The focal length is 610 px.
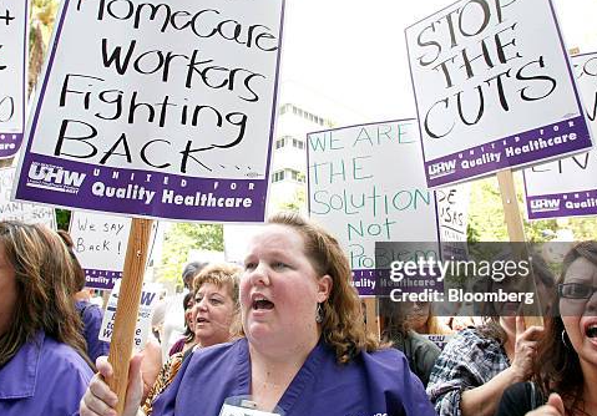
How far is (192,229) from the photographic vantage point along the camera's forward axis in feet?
115

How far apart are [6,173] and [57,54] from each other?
3.14 meters

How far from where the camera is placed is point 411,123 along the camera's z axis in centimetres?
410

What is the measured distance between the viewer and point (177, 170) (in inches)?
83.1

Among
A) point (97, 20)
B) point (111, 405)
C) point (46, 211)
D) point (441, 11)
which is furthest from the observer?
point (46, 211)

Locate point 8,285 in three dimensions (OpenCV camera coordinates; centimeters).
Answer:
(-117, 31, 248)

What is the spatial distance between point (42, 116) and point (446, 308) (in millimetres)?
1500

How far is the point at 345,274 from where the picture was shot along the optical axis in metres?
2.38

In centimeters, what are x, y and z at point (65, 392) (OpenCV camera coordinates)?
(-82, 65, 217)

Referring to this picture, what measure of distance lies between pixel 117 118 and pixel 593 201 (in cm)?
260

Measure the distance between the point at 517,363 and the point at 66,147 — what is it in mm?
1558

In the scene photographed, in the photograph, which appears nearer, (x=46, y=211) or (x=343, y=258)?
(x=343, y=258)

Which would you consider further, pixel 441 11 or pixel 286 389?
pixel 441 11

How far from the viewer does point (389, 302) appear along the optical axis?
129 inches

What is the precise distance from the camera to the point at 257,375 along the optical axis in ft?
6.72

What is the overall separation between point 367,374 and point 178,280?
33509mm

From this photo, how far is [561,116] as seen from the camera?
2.62m

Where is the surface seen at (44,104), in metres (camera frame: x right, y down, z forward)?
(-0.83, -0.34, 1.98)

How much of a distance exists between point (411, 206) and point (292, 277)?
1.90 meters

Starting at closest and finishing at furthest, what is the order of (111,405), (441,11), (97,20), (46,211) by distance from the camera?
(111,405)
(97,20)
(441,11)
(46,211)

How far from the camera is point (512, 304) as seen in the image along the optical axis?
6.34ft

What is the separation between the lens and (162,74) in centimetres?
217

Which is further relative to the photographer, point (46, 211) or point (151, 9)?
point (46, 211)
